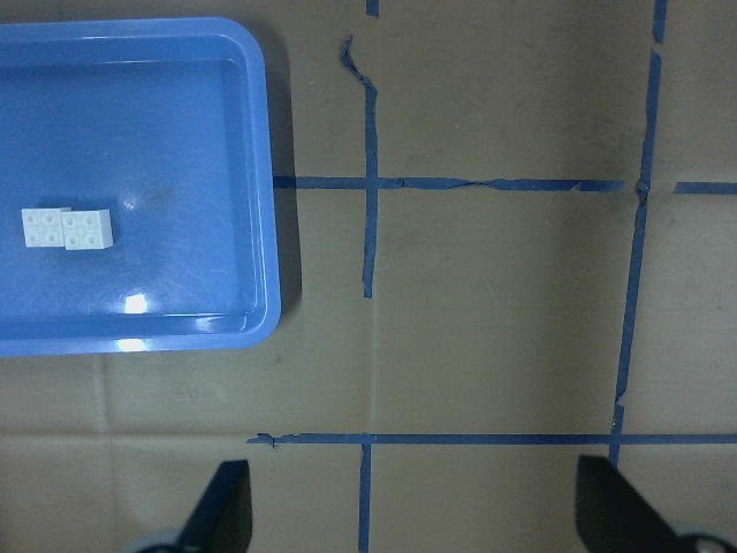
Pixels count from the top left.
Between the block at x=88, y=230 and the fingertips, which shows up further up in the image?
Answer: The block at x=88, y=230 is further up in the image.
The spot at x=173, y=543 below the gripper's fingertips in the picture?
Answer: Yes.
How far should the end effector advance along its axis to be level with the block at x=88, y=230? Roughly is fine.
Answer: That'd be 29 cm.
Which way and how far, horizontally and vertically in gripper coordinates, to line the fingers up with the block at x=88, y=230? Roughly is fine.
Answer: Move 25 cm left and 6 cm up.
